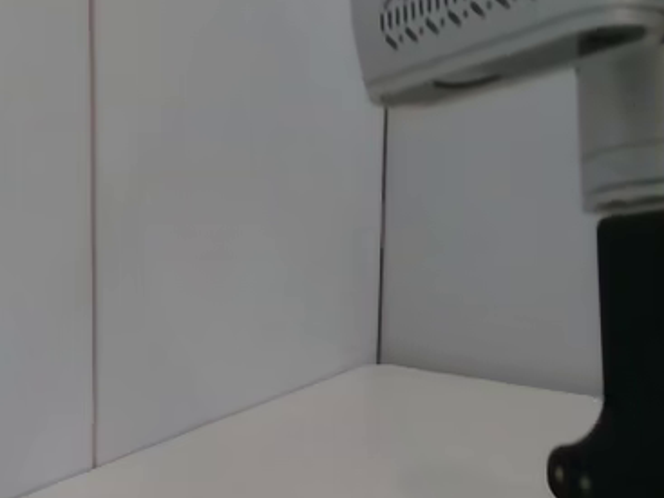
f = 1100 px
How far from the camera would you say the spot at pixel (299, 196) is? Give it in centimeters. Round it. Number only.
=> 87
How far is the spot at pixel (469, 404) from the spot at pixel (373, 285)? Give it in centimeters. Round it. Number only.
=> 16
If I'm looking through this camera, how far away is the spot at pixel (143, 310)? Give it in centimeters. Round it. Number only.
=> 71
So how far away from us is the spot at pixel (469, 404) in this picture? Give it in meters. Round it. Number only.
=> 0.89
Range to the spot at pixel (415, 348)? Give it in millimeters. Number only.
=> 1009
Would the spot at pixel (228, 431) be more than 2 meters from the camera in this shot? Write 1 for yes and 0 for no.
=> 0
